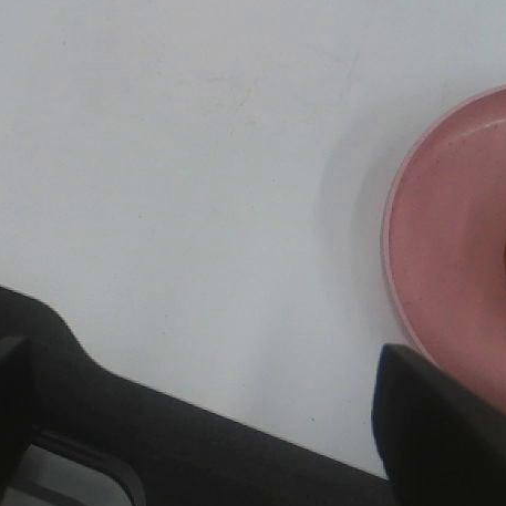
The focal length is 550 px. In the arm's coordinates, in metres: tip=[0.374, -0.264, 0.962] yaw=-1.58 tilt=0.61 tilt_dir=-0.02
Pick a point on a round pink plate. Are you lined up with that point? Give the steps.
Round pink plate: at (453, 245)
Going straight down, the gripper lands at: (197, 376)
Error right in the image ≈ 0.146 m
Error up in the image ≈ 0.073 m
Image right, in the arm's axes = (cos(yaw), sin(yaw)) = (cos(-1.58), sin(-1.58)) = (-0.009, -1.000)
Image up, in the arm's axes = (-sin(yaw), cos(yaw)) = (1.000, -0.009)
Move = error right * image right + error up * image up = 0.146 * (-0.009, -1.000) + 0.073 * (1.000, -0.009) = (0.072, -0.147) m
New position = tip + move = (0.374, -0.264) + (0.072, -0.147) = (0.446, -0.411) m
Distance to move = sqrt(0.072^2 + (-0.147)^2) = 0.164 m
Lined up (within 0.02 m)? 0.164 >= 0.02, so no
